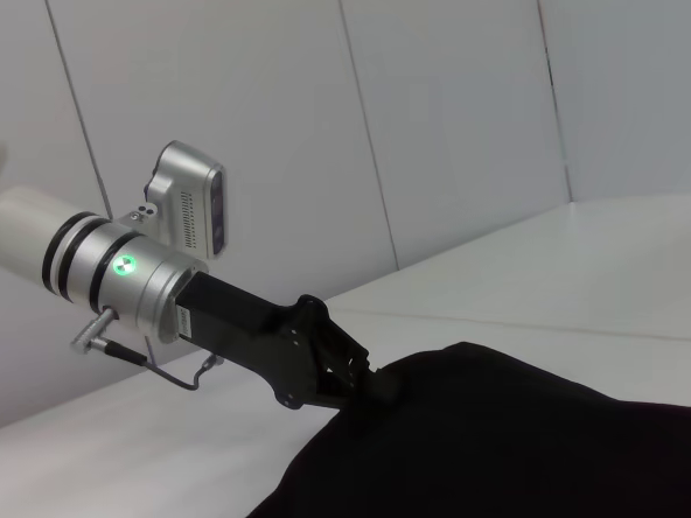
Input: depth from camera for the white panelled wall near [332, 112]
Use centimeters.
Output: Estimated at 100.9 cm.
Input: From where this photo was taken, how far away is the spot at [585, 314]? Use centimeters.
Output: Depth: 65.1 cm.
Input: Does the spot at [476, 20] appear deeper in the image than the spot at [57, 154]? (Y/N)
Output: Y
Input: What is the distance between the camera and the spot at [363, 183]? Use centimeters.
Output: The depth is 104.6 cm.
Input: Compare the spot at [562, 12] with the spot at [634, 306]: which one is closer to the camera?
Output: Closer: the spot at [634, 306]
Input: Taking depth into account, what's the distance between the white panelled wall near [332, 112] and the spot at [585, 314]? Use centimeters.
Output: approx 50.4 cm
